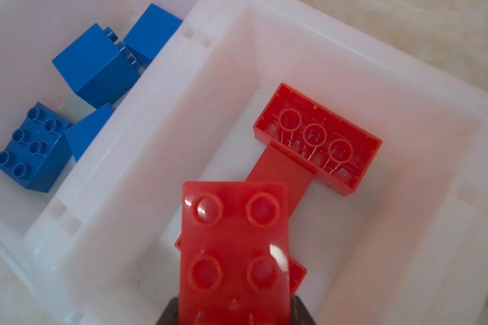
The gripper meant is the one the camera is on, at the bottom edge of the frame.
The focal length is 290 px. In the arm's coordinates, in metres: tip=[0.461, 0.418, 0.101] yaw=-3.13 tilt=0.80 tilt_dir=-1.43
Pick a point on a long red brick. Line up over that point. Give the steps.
Long red brick: at (233, 258)
Spot straight below the gripper: (231, 317)
Error right in the picture: about 0.004 m
Error up in the picture: about 0.018 m
Picture right, in the arm's axes = (cos(yaw), sin(yaw)) = (cos(-3.13), sin(-3.13)) = (-1.000, -0.012)
Picture up, in the arm's axes = (-sin(yaw), cos(yaw)) = (0.012, -1.000)
Move = error right * picture right + error up * picture up = 0.004 * (-1.000, -0.012) + 0.018 * (0.012, -1.000) = (-0.004, -0.018) m
Target = tip + move = (0.461, 0.418) + (-0.004, -0.018) = (0.457, 0.400) m
Distance to move = sqrt((-0.004)^2 + (-0.018)^2) = 0.018 m
Lined up to begin with (within 0.02 m)? 0.018 < 0.02, so yes
